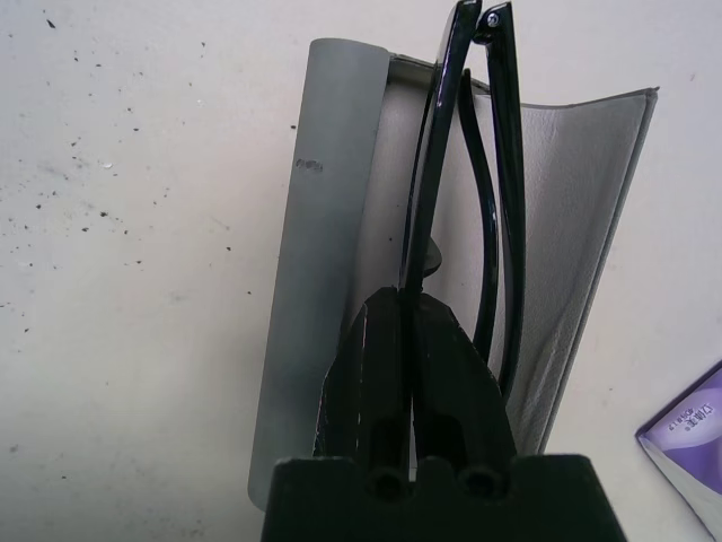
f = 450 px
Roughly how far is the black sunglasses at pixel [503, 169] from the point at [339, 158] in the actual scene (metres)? 0.047 m
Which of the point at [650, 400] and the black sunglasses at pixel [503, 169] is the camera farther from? the point at [650, 400]
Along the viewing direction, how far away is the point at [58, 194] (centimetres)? 13.4 cm
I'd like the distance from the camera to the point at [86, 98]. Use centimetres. 12.9 cm
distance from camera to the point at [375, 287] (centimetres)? 15.6 cm
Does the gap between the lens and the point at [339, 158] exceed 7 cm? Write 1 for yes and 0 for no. 1
